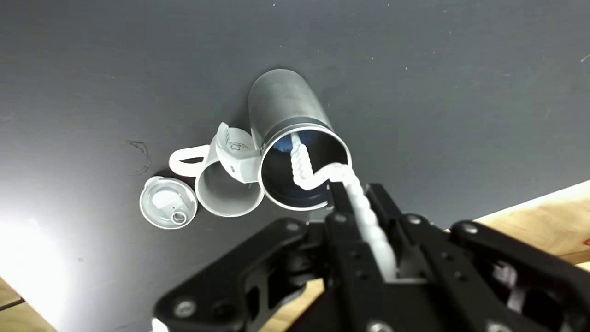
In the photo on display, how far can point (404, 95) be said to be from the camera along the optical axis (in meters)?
0.53

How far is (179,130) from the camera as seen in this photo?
1.659 feet

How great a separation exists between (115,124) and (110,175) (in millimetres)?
86

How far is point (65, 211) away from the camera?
538 mm

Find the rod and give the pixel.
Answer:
[301,167]

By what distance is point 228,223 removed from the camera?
593mm

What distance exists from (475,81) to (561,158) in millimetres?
263

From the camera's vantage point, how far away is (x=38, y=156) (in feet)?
1.62

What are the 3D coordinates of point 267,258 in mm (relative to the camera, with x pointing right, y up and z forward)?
(-9, -27, 103)

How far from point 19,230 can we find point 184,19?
1.410 ft

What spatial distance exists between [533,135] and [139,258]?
734 mm

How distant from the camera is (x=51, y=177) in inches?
20.07

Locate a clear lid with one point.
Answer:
(168, 203)

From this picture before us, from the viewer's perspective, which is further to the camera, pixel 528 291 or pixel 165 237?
pixel 165 237

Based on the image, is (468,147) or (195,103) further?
(468,147)

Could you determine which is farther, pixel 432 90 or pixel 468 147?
pixel 468 147

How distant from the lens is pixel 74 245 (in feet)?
1.86

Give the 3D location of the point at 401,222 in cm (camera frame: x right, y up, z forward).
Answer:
(3.9, -2.1, 12.7)

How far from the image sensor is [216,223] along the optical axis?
1.928ft
